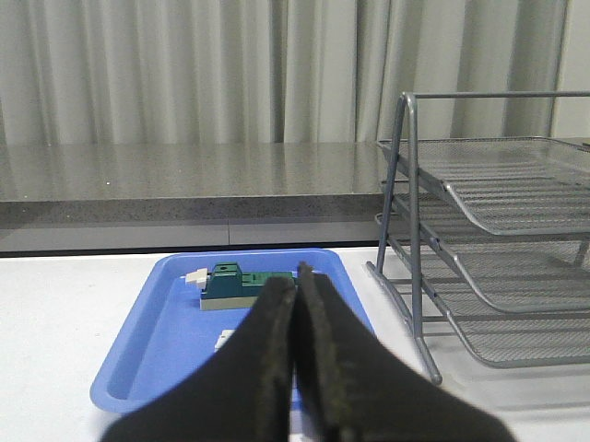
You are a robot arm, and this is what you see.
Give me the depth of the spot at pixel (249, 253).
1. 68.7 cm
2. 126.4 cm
1.
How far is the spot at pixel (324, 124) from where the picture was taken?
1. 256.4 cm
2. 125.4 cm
2.
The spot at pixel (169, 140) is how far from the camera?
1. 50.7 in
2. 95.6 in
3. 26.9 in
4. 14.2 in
1.
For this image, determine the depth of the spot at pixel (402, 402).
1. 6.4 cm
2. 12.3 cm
1.
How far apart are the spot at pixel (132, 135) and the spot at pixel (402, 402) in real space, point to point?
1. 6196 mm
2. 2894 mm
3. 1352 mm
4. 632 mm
3.
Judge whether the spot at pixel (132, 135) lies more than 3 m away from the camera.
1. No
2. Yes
1.
